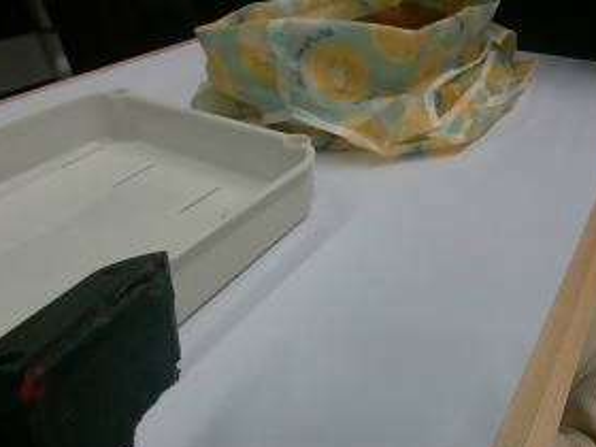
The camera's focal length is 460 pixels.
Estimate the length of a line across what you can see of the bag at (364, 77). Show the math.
Real size ≈ 27.3 cm
Endpoints: (207, 77), (526, 77)
Apparent size = 526 - 207 = 319 px
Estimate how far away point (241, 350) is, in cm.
20.4
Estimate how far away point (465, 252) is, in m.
0.255
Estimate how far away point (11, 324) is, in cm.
21.4
